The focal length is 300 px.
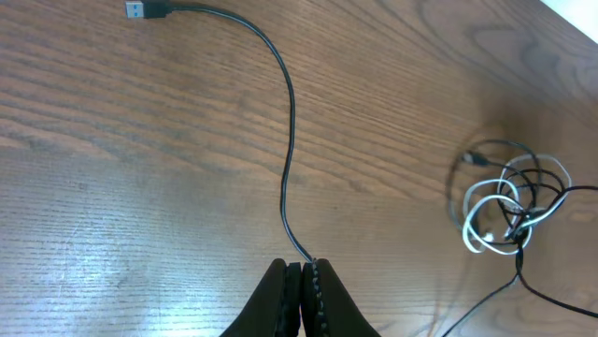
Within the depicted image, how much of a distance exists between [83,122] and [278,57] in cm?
18.2

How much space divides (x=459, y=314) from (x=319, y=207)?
0.345 metres

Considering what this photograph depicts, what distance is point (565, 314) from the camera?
0.678 m

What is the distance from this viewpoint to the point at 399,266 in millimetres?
422

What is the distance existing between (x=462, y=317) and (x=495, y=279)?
0.096 metres

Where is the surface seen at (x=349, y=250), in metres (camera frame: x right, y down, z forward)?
(0.061, 0.102, 0.380)

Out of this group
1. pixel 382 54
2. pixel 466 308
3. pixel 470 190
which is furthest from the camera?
pixel 466 308

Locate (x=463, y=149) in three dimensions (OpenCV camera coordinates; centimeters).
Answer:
(24.4, -2.9, 45.2)

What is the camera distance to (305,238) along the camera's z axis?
0.348 m

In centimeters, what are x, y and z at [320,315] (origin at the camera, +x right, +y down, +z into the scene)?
(0.4, 3.2, 6.6)

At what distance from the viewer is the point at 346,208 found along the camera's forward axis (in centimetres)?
36.9

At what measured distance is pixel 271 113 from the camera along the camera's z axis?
1.023 feet

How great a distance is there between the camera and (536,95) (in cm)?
52.2

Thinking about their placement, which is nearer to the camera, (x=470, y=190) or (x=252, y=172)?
(x=252, y=172)

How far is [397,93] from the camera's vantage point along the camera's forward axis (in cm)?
38.3

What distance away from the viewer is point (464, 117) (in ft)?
1.460

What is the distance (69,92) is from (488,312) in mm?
676

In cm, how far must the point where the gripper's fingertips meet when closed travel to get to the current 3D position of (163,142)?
22.1

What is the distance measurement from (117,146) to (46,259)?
10.6cm

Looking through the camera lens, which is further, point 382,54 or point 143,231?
point 382,54

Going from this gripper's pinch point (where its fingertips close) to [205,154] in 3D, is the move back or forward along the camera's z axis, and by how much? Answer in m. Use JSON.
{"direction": "forward", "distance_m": 0.193}

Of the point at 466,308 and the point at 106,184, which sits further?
the point at 466,308

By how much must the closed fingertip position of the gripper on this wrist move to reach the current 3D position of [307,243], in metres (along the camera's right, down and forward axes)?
(0.009, 0.053, 0.256)

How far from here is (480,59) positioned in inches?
17.56

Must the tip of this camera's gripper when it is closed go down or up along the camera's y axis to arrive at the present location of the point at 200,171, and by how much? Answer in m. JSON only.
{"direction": "up", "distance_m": 0.031}

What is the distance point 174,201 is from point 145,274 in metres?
0.072

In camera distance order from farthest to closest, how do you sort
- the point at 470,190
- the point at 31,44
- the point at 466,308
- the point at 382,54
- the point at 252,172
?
the point at 466,308, the point at 470,190, the point at 382,54, the point at 252,172, the point at 31,44
